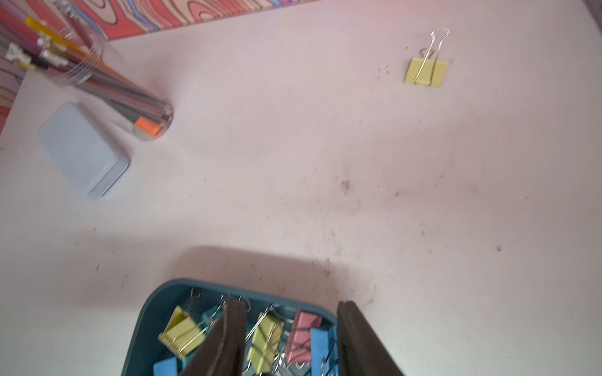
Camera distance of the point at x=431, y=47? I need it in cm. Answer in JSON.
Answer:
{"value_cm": 38.5}
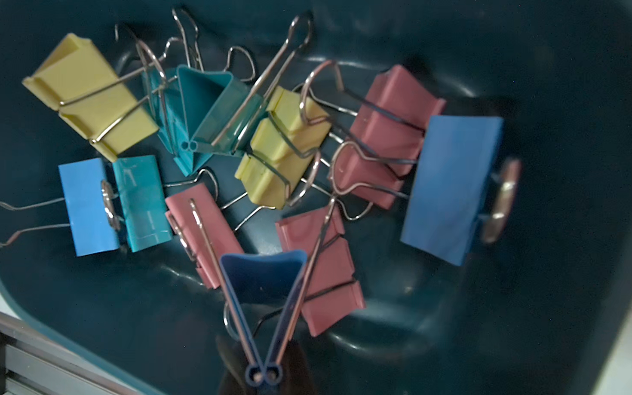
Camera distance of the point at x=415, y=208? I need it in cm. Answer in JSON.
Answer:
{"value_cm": 13.1}
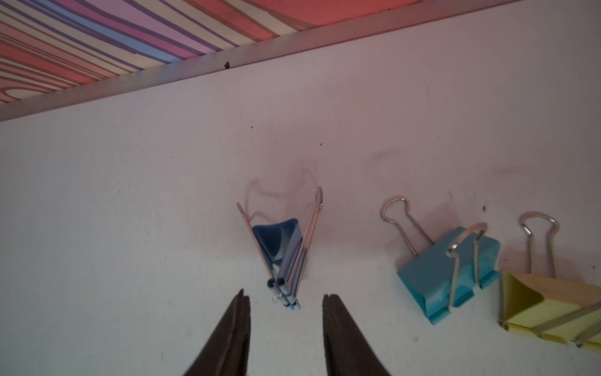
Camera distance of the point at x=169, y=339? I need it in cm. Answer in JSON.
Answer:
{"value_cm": 15.0}
